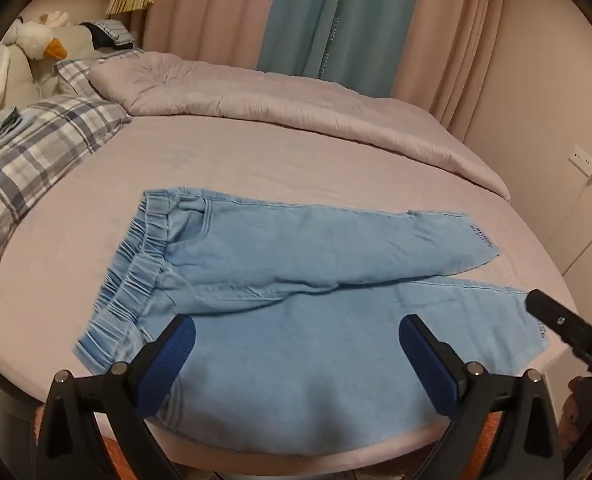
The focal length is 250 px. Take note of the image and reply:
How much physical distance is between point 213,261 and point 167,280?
5.9 centimetres

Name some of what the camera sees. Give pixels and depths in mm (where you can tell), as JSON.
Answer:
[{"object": "white plush duck", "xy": [33, 39]}, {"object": "folded pink quilt", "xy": [299, 98], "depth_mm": 682}]

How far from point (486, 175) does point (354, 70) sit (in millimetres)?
957

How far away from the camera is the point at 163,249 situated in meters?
0.23

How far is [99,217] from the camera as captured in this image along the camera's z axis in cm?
26.2

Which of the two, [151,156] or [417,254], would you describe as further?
[151,156]

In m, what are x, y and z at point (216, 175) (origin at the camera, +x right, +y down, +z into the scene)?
(-0.131, -0.107, 0.379)

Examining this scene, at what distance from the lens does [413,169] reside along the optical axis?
1.899 ft

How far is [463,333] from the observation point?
0.21 m

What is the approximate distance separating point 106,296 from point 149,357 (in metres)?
0.13

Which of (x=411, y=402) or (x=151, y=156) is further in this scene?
(x=151, y=156)

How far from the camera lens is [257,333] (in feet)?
0.62

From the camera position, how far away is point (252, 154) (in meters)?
0.46

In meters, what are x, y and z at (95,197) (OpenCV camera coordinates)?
(-0.328, -0.073, 0.292)

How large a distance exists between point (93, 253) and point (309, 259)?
10.30 inches

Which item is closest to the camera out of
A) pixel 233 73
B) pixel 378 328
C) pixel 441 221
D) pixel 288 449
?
pixel 288 449

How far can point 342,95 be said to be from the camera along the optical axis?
0.91m

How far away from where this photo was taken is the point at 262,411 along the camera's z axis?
0.464 feet
